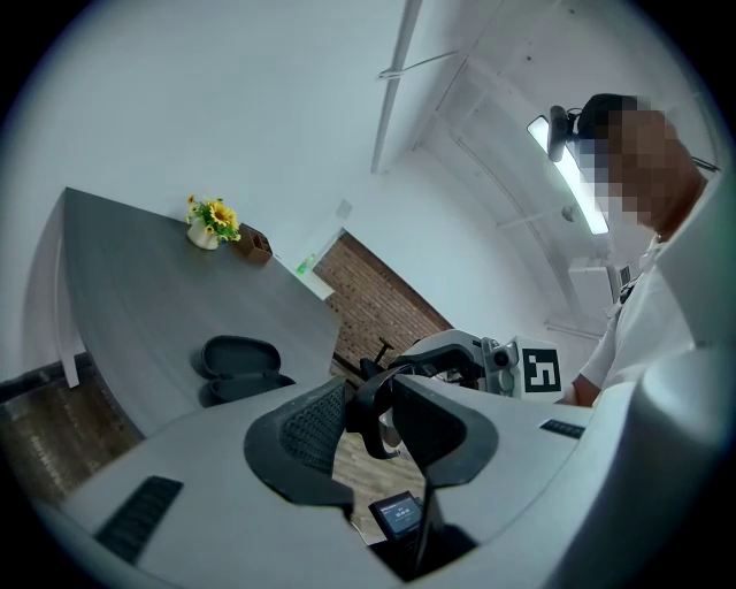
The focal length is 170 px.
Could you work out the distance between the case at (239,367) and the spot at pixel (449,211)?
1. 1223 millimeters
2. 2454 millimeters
2.
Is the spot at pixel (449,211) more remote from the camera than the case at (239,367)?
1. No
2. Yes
2.
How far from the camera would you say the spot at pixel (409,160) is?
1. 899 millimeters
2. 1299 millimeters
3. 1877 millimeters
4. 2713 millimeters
3.
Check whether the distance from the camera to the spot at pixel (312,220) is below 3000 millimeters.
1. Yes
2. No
1.
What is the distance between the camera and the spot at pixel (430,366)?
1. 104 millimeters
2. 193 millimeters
2.
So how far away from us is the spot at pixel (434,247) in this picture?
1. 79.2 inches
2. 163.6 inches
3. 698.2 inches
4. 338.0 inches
1.
